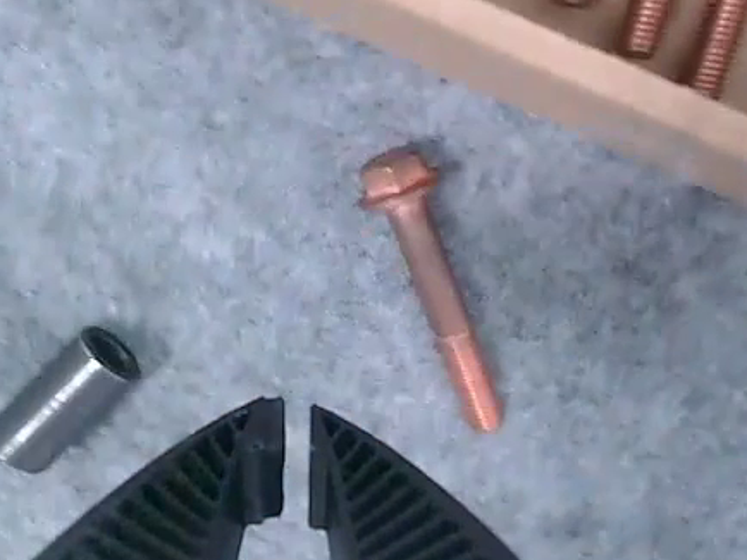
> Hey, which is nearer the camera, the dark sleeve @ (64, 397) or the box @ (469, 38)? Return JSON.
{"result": "box"}
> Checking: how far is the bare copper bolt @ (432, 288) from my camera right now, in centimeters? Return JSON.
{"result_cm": 19}
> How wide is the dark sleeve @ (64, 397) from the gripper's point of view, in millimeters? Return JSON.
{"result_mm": 17}
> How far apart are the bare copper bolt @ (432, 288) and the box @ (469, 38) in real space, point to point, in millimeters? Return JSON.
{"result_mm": 77}
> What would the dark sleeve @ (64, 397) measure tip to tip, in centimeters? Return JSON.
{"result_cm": 4}
